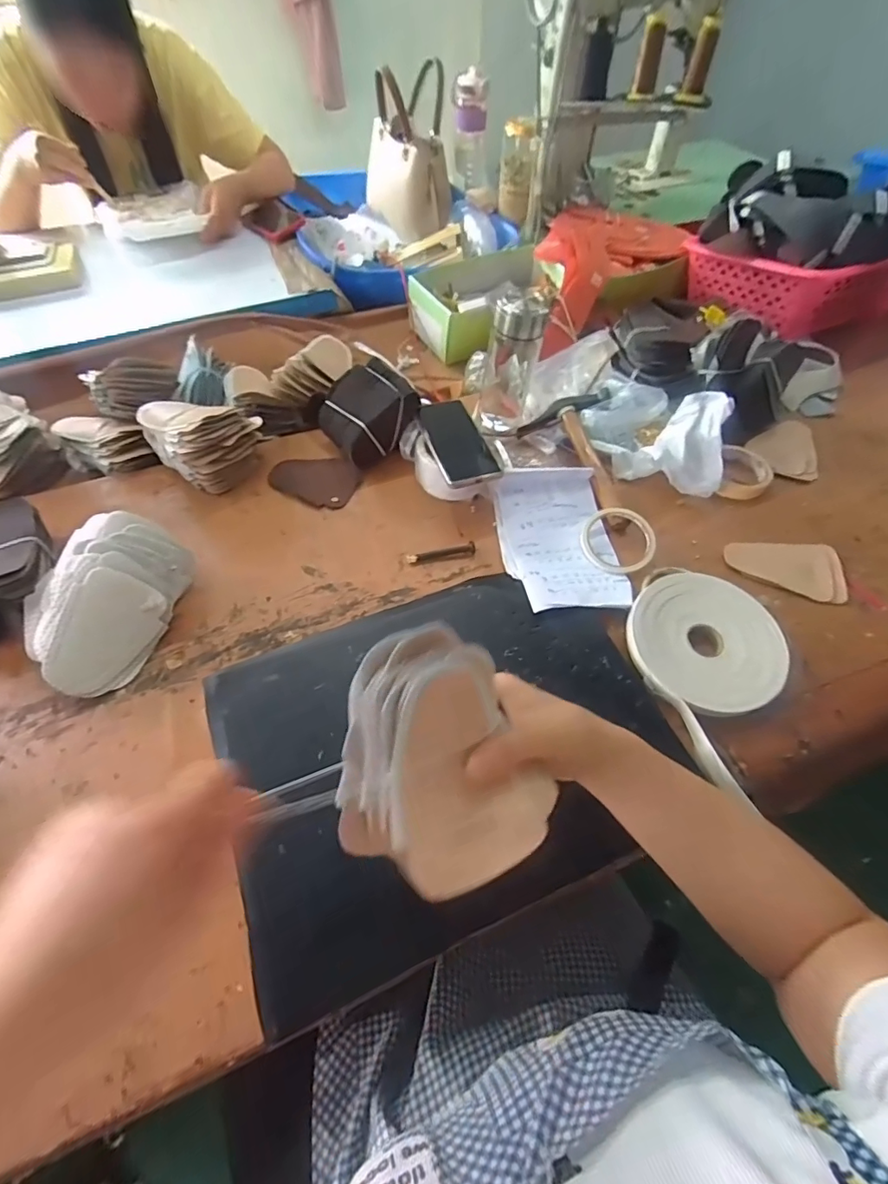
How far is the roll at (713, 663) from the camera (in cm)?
53.4
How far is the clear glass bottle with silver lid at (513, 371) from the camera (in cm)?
68.5
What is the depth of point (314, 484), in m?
0.70
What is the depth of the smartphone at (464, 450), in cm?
66.7
